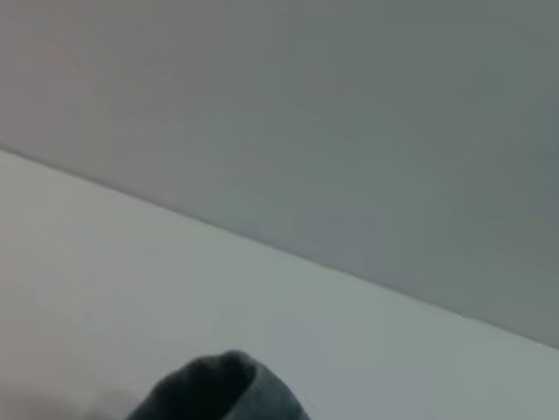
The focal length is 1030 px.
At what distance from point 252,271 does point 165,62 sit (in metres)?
0.096

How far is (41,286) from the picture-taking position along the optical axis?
334 mm

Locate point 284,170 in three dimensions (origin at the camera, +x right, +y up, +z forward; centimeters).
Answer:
(0.2, 1.5, 39.4)

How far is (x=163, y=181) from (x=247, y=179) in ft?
0.101

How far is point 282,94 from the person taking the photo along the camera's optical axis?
0.365 meters

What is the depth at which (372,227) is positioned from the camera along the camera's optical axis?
1.387 feet

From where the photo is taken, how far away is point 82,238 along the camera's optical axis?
0.361m

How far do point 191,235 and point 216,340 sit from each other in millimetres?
50

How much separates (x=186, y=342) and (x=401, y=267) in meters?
0.125

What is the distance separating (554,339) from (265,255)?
0.170m

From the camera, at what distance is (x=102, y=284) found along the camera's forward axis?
35.1 cm

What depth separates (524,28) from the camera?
1.161 feet

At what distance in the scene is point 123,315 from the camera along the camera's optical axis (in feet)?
1.136

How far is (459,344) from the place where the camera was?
1.501ft

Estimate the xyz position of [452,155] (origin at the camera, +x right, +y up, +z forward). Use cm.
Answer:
(6.7, 2.1, 39.8)

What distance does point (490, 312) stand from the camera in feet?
1.566

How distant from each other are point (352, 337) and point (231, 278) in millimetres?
56

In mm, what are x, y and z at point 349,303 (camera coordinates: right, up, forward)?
(29, -39, 429)
